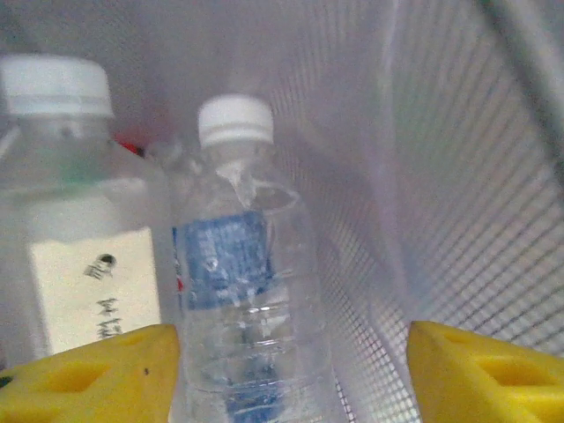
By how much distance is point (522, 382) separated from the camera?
6.7 centimetres

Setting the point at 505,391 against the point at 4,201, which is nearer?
the point at 505,391

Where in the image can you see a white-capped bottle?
(70,256)

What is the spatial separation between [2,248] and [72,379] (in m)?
0.064

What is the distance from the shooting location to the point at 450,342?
0.075 m

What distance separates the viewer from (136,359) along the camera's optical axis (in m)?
0.071

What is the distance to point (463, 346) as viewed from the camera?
7.3 cm

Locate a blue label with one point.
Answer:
[240, 291]

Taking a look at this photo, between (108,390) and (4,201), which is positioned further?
(4,201)

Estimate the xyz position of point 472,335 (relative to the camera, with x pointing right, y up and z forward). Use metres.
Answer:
(0.043, -0.028, 0.079)

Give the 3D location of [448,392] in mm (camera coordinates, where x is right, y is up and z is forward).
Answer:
(33, -37, 70)

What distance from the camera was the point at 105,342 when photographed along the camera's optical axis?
0.078 m

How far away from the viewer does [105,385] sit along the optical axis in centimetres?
6.2

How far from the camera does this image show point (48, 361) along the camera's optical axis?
0.069m

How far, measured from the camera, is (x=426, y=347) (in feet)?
0.265

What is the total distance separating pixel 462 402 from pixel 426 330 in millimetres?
19
